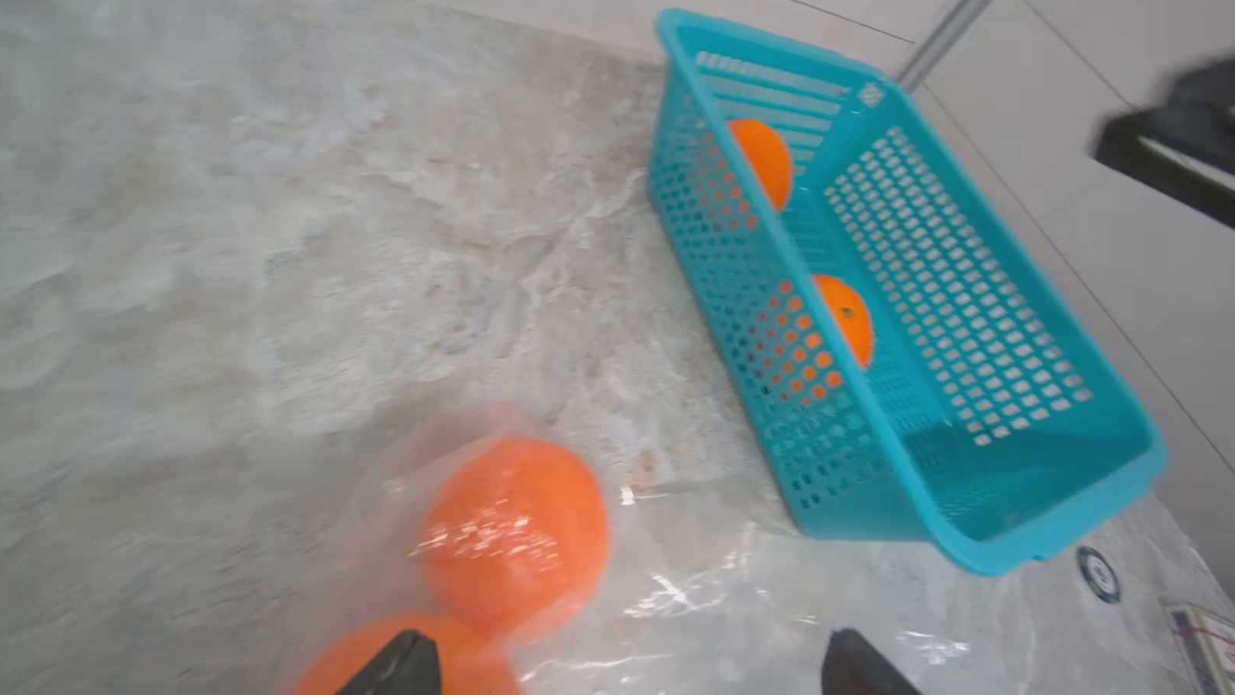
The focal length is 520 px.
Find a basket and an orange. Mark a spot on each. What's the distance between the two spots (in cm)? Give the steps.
Basket: pixel (986, 444), depth ≈ 39.7 cm
Orange: pixel (514, 547), depth ≈ 19.2 cm
Difference across the image ≈ 31.9 cm
Depth difference = 39.7 - 19.2 = 20.5 cm
Straight-line distance = sqrt(difference across the image^2 + depth difference^2) = sqrt(31.9^2 + 20.5^2) = 37.9 cm
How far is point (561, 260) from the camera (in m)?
0.336
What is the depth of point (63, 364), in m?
0.204
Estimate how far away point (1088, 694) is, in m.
0.338
